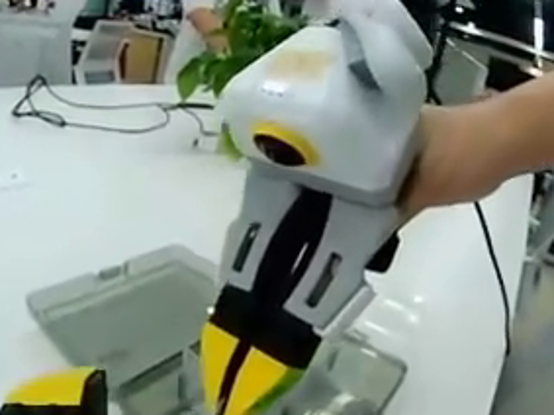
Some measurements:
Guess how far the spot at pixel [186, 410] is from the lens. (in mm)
250
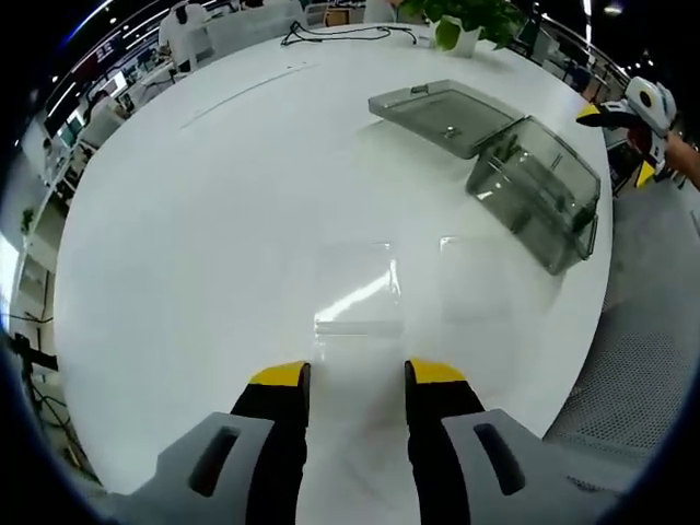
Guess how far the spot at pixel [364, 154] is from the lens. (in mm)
194
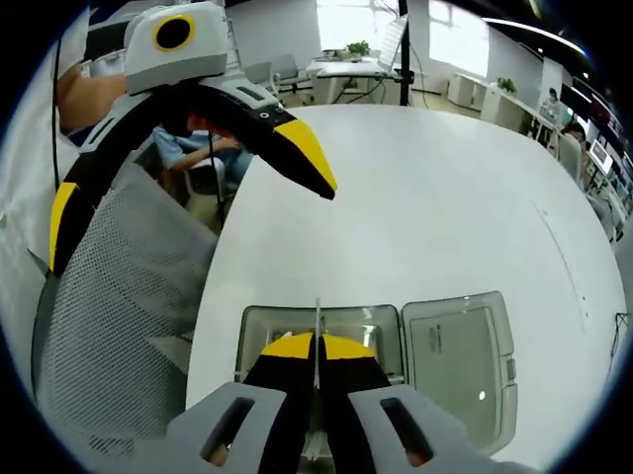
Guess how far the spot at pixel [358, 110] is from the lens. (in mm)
511
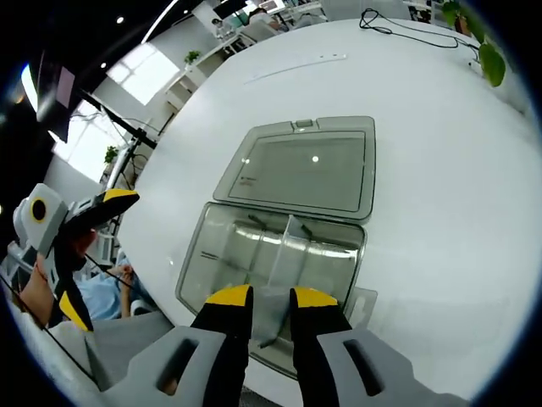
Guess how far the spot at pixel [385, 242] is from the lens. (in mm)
130
